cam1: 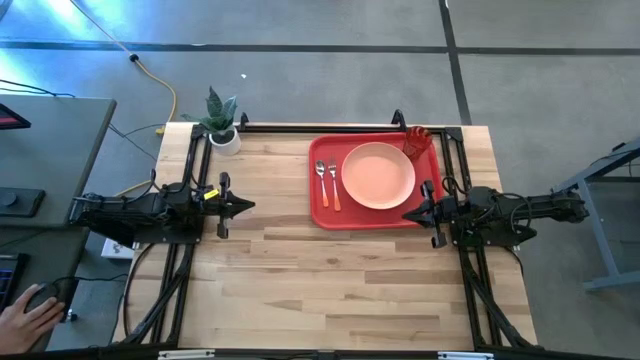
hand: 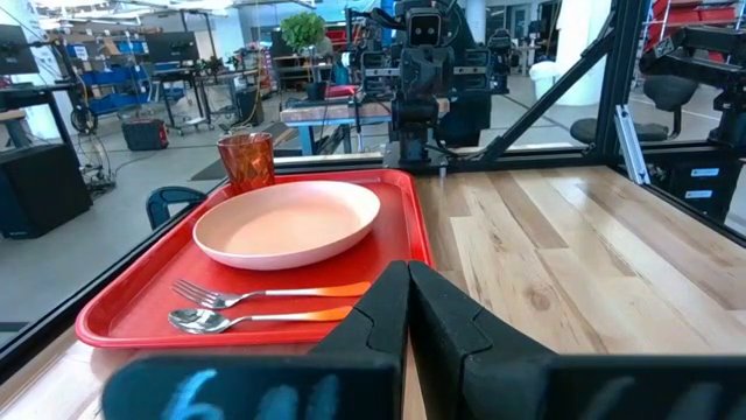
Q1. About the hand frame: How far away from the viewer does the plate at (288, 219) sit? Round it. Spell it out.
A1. Fifty-eight centimetres.

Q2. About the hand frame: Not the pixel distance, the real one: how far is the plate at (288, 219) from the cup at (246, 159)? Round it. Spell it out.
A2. Thirteen centimetres.

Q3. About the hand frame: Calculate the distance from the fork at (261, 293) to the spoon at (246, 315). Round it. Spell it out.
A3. Three centimetres.

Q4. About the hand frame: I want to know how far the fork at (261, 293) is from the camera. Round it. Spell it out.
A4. Forty-one centimetres.

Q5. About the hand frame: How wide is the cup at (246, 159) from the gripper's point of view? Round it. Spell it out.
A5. Eight centimetres.

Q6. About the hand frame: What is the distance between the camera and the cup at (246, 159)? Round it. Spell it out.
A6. Sixty-one centimetres.

